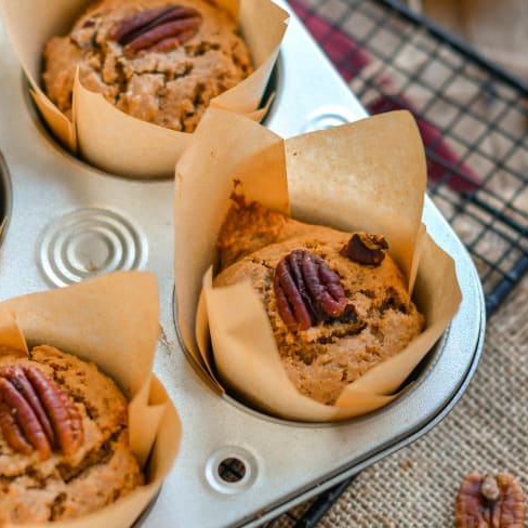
**Question:** I'm about to grab the brown parchment liner at (x=313, y=194). How wide is it? Round it.
**Answer:** 8 cm

**Question:** Measure longest side of the muffin tin hole at (x=88, y=165). Round it.
**Answer:** 7 cm

